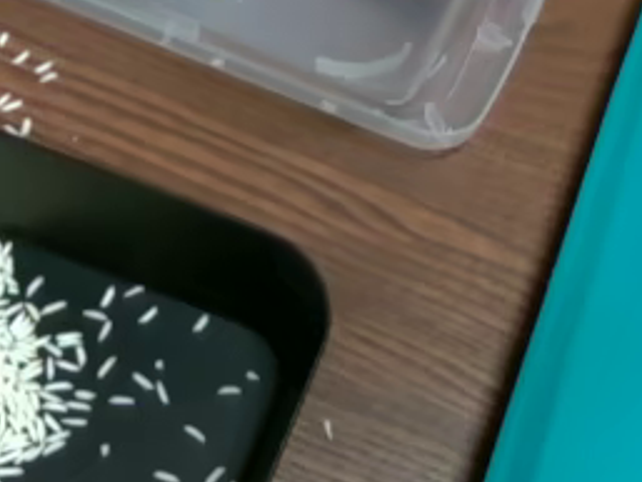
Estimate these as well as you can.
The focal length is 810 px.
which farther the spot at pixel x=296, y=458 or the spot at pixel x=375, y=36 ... the spot at pixel x=375, y=36
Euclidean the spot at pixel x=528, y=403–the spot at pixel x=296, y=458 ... 7 cm
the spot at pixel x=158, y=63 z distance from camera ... 30 cm
